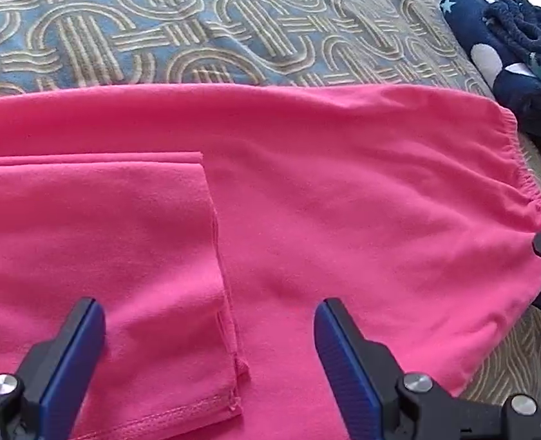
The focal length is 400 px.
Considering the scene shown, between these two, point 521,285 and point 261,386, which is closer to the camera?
point 261,386

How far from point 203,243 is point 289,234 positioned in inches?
1.79

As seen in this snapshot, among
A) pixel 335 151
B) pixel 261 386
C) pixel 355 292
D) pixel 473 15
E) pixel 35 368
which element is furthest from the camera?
pixel 473 15

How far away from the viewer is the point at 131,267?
13.0 centimetres

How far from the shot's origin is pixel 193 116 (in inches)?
6.84

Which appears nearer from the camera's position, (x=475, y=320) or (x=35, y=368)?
(x=35, y=368)

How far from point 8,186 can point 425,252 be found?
7.94 inches

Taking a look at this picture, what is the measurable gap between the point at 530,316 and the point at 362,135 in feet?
0.663

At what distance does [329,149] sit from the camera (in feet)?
0.681

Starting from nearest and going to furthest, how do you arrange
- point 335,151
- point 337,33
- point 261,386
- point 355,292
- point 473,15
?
1. point 261,386
2. point 355,292
3. point 335,151
4. point 337,33
5. point 473,15

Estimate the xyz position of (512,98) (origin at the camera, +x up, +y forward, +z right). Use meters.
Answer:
(0.132, 0.378, 0.282)

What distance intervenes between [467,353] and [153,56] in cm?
23.2

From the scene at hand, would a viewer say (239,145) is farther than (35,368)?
Yes

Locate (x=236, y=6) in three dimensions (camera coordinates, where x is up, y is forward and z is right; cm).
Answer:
(15.4, 25.8, -2.0)

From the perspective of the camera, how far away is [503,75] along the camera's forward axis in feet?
1.270

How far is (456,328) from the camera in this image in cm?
19.1

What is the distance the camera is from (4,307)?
0.347ft

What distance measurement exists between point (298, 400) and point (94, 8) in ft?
0.782

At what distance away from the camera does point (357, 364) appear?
0.089 meters

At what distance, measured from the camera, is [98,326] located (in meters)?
0.104

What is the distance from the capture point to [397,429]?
0.237ft

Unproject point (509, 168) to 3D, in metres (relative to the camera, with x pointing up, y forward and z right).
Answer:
(0.040, 0.283, 0.199)

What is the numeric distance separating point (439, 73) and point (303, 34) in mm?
166
